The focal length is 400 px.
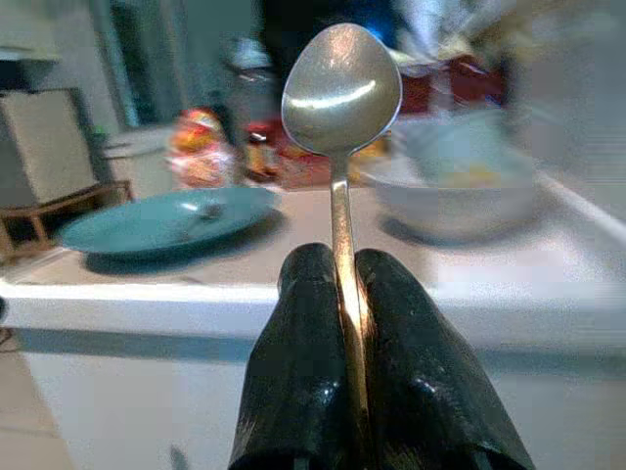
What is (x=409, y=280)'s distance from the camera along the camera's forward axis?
0.258ft

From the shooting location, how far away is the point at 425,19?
732mm

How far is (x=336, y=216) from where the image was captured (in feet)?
0.394

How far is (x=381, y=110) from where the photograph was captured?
12.9cm

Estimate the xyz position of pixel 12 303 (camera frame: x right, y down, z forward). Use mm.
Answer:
(-274, 66, 360)

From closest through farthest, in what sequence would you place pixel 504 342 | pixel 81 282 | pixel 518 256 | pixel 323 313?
pixel 323 313
pixel 504 342
pixel 518 256
pixel 81 282

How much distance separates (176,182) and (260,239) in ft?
1.058

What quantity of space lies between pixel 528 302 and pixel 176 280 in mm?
274

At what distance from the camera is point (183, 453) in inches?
16.20

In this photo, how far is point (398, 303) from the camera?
7.0cm

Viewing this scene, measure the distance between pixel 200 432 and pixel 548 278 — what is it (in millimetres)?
343

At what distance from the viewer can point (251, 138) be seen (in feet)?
2.319

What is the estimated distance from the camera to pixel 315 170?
2.056 feet

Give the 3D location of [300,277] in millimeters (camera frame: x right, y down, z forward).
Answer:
(-2, 9, 78)

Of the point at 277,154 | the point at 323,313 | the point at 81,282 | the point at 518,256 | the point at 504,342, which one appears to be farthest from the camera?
the point at 277,154

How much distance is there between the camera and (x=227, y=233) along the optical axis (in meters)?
0.397

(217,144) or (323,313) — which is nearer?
(323,313)

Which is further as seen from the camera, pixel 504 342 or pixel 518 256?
pixel 518 256

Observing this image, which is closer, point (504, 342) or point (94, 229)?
point (504, 342)

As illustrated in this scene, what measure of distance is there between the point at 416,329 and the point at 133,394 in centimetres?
41.0

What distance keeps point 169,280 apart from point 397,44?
63.1 cm

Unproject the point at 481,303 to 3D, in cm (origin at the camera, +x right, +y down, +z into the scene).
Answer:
(11.0, 4.7, 25.3)

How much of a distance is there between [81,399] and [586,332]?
469mm
